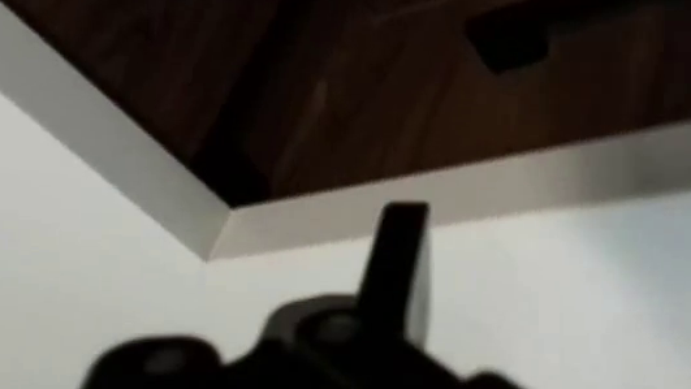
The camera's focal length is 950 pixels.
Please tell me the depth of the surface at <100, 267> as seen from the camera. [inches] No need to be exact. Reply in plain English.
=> From the lens, the surface at <100, 267> is about 23 in away.
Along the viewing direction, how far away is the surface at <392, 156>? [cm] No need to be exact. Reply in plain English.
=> In this image, the depth of the surface at <392, 156> is roughly 52 cm.
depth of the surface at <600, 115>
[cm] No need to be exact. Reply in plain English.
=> The surface at <600, 115> appears at a camera distance of 44 cm.
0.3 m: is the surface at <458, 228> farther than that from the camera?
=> yes
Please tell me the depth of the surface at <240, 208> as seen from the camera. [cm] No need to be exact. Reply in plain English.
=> The distance from the camera to the surface at <240, 208> is 57 cm.
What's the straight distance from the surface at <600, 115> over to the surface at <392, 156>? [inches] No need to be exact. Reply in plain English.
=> Between the surface at <600, 115> and the surface at <392, 156>, the distance is 5 in.
